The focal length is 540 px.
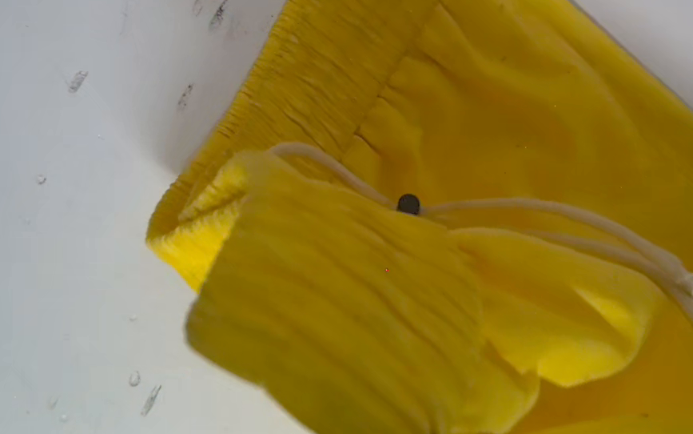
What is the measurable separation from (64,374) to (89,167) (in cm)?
7.6

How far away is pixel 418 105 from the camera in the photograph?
9.81 inches

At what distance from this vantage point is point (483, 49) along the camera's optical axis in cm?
25.1

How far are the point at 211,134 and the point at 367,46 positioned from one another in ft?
0.26

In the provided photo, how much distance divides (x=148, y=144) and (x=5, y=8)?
6.9 centimetres

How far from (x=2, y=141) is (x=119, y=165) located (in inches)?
1.59

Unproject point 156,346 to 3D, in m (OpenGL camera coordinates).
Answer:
(-0.078, -0.048, -0.241)

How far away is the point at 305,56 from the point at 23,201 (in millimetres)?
123

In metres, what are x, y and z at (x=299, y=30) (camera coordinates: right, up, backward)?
(-0.021, 0.080, -0.238)

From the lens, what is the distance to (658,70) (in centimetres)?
32.0

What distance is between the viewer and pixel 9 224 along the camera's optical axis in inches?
8.59

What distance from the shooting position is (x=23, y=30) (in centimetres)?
21.1

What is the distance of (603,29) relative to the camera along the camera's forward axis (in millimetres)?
303

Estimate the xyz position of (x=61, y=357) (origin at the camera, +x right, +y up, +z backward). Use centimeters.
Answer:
(-11.0, -4.9, -23.0)

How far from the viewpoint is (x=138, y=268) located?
23.5 centimetres

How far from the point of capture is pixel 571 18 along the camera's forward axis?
276 millimetres

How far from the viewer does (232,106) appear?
23.6 cm

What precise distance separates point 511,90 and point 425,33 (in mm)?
50
